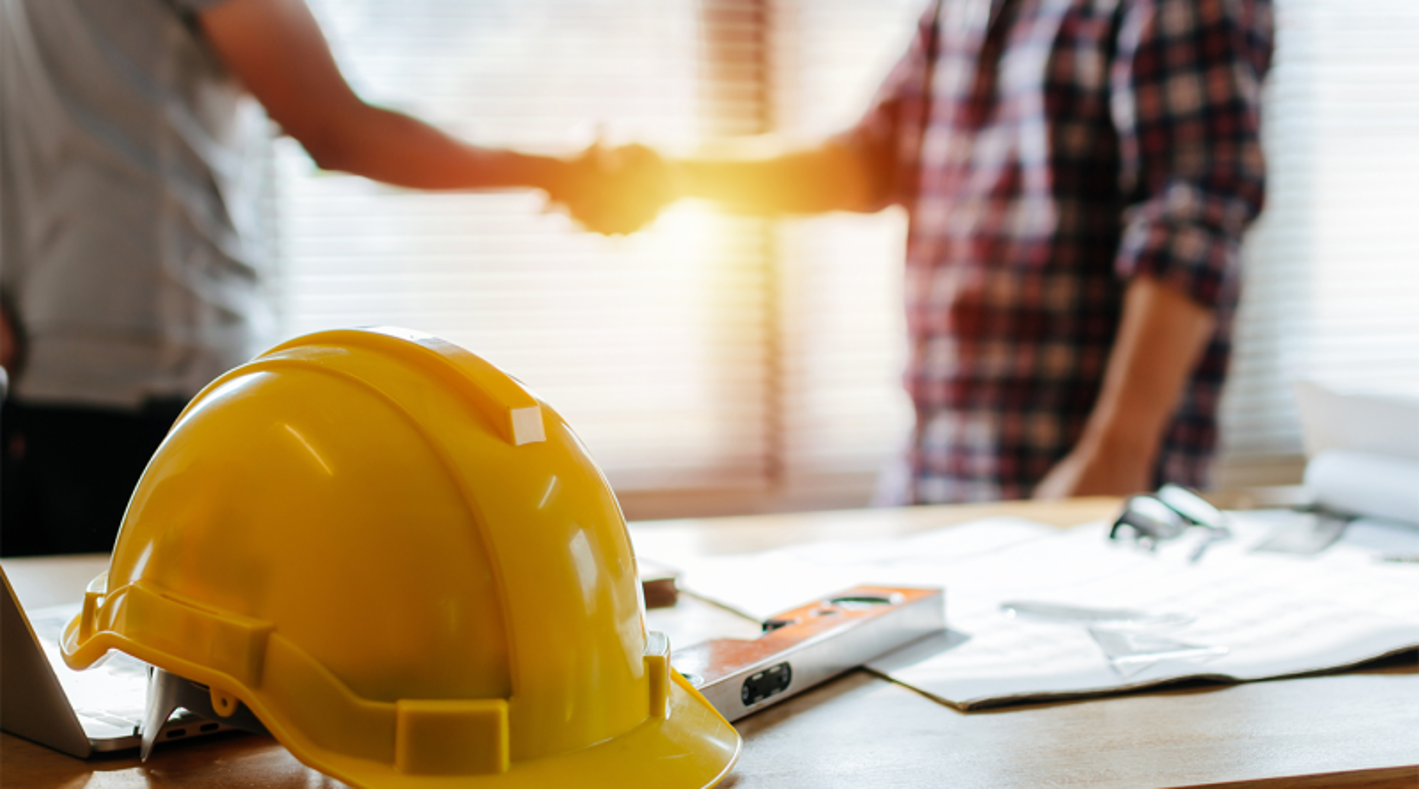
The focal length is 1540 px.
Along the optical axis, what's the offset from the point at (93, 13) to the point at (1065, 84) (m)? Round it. 0.3
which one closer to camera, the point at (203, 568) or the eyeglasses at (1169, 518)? point at (203, 568)
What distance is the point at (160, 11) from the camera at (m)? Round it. 2.1
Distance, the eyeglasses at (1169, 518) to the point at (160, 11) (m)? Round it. 1.4
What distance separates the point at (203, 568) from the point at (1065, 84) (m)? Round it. 1.6
